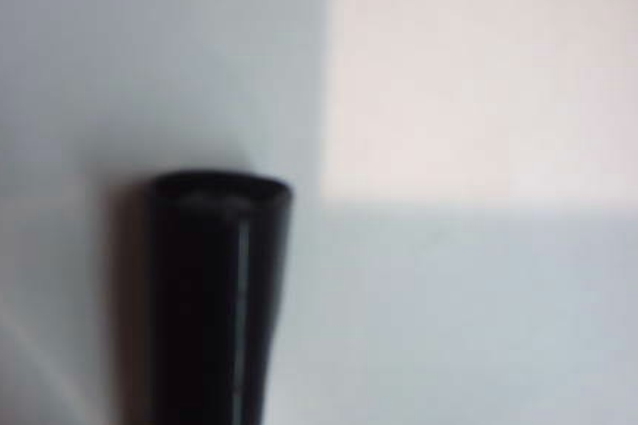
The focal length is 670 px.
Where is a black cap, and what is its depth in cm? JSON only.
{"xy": [218, 225], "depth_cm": 6.8}
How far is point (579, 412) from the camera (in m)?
0.108
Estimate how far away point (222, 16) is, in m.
0.071
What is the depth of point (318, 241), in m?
0.085
